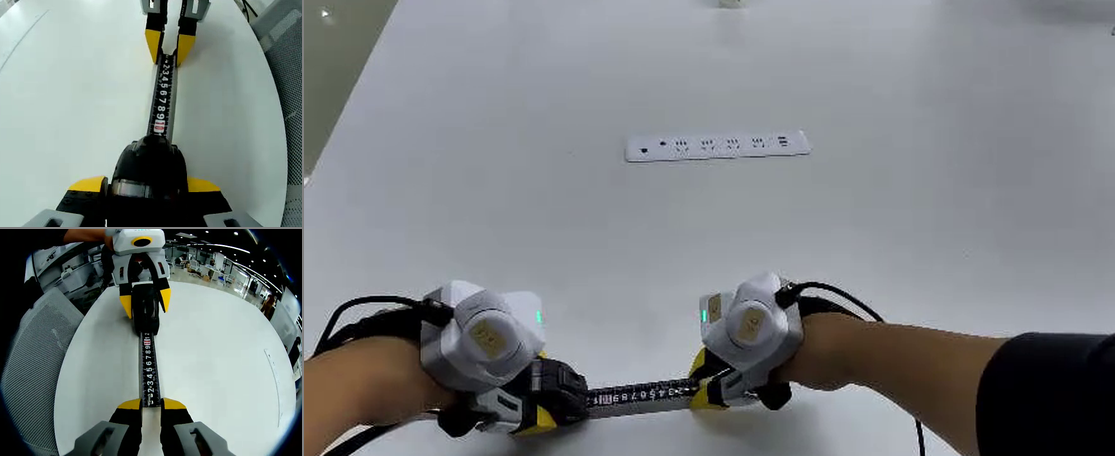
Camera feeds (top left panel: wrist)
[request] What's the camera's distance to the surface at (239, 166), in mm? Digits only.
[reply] 155
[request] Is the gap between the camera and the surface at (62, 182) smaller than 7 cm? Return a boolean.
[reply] false
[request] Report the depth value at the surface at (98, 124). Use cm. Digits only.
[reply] 17.7
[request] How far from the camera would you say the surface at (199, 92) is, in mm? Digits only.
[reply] 196
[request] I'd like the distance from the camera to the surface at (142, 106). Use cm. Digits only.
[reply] 18.7
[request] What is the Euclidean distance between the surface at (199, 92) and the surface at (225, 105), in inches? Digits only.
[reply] 1.6
